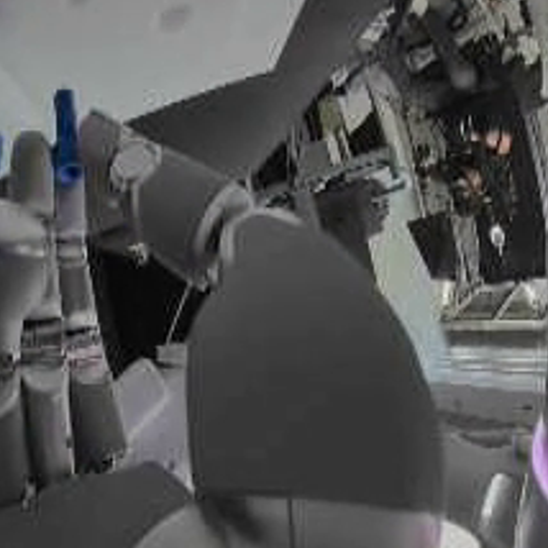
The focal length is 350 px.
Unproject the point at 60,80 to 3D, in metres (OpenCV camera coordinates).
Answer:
(-0.103, -0.082, 0.140)

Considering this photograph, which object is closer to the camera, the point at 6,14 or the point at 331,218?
the point at 6,14

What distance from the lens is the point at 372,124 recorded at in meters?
1.524

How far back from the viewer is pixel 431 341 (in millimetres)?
3651

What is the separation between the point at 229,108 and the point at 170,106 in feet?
0.252

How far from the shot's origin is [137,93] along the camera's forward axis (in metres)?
0.198

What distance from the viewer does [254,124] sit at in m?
0.384

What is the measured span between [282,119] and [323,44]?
0.152m

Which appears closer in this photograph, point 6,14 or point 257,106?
point 6,14

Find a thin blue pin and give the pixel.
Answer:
[62, 126]

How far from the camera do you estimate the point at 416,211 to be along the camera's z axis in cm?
345.3

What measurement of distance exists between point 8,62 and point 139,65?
7.5 cm

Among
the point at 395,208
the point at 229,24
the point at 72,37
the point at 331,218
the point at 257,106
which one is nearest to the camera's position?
the point at 72,37

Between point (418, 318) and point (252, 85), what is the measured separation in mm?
3705

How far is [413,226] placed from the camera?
3.368m

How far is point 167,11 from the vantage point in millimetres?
138

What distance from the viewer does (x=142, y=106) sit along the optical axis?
8.61 inches

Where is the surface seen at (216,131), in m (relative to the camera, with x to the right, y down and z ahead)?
(-0.056, -0.121, 0.352)
